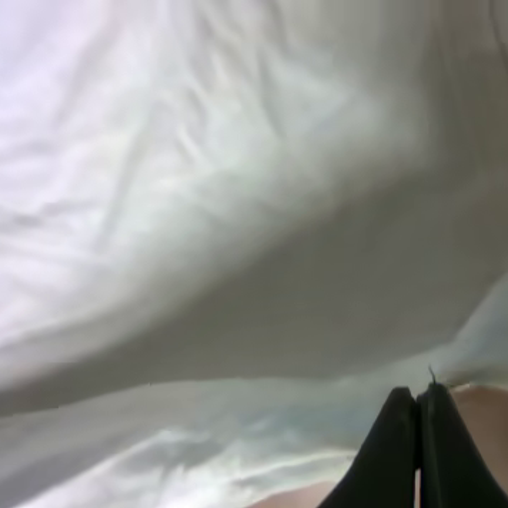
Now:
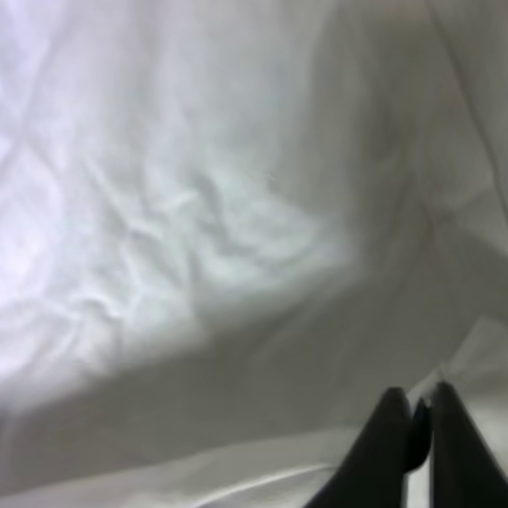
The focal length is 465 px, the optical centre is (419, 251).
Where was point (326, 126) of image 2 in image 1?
out of view
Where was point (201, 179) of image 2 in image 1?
out of view
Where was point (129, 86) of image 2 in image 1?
out of view
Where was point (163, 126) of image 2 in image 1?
out of view
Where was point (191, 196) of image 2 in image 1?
[264, 9]
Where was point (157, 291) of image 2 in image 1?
[236, 83]
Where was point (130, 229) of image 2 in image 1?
[217, 32]
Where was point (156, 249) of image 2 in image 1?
[236, 49]
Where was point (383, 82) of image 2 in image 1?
out of view
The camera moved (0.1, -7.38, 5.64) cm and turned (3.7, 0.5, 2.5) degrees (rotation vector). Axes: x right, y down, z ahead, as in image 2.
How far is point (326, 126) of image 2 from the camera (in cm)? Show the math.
In image 1: out of view, so can't triangulate
Depth ≈ 15.8 cm
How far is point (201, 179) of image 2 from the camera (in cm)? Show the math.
In image 1: out of view, so can't triangulate
Depth ≈ 15.7 cm
